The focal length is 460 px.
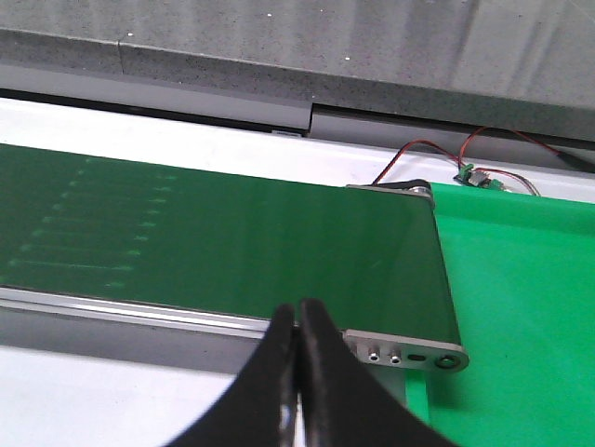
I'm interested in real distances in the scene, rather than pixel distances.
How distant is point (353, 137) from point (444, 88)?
124 mm

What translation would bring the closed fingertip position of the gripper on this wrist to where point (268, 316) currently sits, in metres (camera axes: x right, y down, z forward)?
(-0.020, 0.035, 0.181)

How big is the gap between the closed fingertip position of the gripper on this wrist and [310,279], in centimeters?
20.8

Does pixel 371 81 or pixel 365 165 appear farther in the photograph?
pixel 365 165

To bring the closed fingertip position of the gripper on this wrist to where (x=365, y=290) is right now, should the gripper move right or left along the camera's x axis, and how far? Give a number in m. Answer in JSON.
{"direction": "right", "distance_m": 0.047}

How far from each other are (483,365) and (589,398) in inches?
3.07

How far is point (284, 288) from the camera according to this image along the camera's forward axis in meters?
0.32

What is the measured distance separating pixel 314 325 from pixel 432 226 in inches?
11.76

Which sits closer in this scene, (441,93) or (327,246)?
(327,246)

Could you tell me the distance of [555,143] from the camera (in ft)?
1.86

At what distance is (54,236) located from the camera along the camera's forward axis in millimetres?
331

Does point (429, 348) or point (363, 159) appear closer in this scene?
point (429, 348)

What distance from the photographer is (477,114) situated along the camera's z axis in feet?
1.74

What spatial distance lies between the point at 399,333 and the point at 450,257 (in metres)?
0.17

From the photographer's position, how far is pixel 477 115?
531 millimetres

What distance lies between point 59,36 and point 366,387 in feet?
1.86

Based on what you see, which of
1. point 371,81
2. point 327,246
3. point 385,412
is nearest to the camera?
point 385,412

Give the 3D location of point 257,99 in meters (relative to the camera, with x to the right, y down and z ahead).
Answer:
(-0.046, -0.139, 0.562)

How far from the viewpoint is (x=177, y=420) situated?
31.0cm

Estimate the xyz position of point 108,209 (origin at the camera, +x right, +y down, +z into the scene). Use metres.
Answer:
(-0.144, -0.002, 0.356)

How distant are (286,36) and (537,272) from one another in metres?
0.40

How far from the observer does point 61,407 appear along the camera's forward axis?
1.014 feet

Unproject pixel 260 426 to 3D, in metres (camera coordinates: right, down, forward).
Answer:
(-0.005, 0.030, 0.065)

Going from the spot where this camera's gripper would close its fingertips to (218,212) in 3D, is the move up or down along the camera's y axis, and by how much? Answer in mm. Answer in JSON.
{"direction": "up", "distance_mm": 32}

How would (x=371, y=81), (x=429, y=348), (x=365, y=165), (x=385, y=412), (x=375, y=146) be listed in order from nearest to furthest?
(x=385, y=412) → (x=429, y=348) → (x=371, y=81) → (x=365, y=165) → (x=375, y=146)

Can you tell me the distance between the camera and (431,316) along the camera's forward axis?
1.010ft

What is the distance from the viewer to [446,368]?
0.30 m
